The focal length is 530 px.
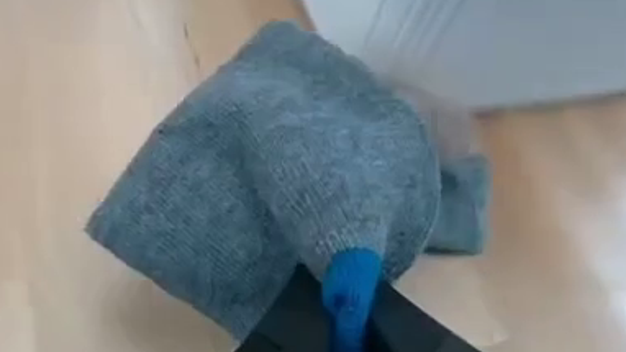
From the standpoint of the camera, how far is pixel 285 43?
0.132 m

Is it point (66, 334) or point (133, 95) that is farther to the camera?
point (133, 95)

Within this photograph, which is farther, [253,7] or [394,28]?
[253,7]

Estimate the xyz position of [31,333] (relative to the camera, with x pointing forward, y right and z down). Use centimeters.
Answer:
(14.4, -8.0, 4.5)

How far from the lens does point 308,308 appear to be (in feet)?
0.269

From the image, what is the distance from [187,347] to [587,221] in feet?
0.570

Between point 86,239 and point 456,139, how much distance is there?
0.154 metres

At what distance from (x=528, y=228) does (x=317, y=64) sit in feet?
0.437

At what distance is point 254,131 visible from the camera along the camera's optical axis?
11.2 centimetres

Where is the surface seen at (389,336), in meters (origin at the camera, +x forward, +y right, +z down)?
(0.073, 0.011, 0.022)

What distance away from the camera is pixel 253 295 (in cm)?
11.6

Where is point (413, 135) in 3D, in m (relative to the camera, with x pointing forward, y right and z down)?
(0.118, 0.022, -0.009)

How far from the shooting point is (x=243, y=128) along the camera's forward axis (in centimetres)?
11.4

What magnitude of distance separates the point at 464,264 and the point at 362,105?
101mm

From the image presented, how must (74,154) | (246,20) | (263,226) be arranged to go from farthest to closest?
(246,20) > (74,154) > (263,226)

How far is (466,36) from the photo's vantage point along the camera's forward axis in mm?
197

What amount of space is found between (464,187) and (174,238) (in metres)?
0.116

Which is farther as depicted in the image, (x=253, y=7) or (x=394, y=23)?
(x=253, y=7)

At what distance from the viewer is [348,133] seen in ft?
0.370

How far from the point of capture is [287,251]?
11.2cm

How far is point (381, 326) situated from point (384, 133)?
0.165 ft

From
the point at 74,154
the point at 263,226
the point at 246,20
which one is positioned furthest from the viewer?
the point at 246,20

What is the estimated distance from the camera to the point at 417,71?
0.209m
